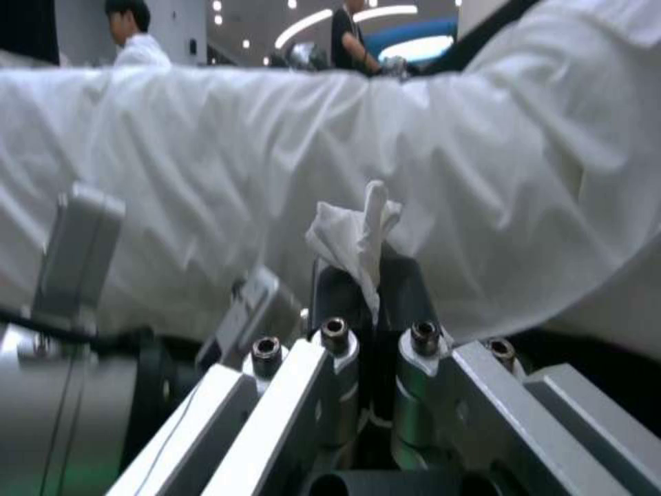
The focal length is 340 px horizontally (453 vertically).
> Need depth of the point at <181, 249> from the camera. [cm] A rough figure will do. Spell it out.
thirty-six centimetres
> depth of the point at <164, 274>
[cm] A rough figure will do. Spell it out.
thirty-seven centimetres
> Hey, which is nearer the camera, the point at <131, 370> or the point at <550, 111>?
the point at <131, 370>
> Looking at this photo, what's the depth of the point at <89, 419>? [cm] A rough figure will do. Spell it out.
seventeen centimetres
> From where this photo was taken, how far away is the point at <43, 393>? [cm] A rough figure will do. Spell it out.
sixteen centimetres
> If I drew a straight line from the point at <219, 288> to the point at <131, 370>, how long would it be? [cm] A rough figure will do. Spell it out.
nineteen centimetres
